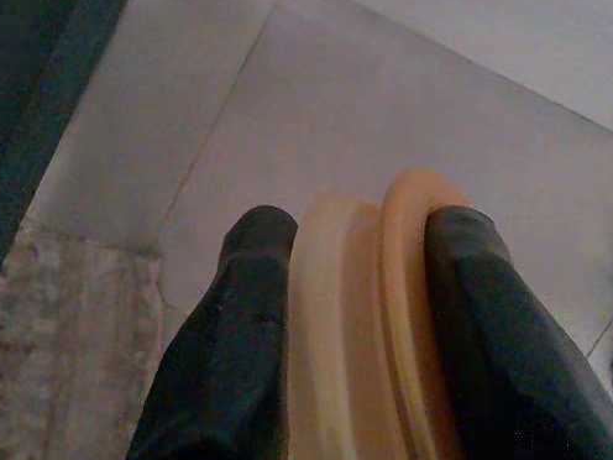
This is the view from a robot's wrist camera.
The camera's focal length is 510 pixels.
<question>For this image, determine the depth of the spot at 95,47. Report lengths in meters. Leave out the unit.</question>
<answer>0.682</answer>
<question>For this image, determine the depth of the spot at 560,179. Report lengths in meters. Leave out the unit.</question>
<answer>0.600</answer>
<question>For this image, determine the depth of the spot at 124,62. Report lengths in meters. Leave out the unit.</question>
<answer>0.687</answer>
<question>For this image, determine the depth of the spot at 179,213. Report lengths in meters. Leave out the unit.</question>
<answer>0.682</answer>
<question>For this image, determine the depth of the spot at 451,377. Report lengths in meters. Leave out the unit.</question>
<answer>0.067</answer>
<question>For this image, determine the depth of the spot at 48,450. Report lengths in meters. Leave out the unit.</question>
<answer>0.686</answer>
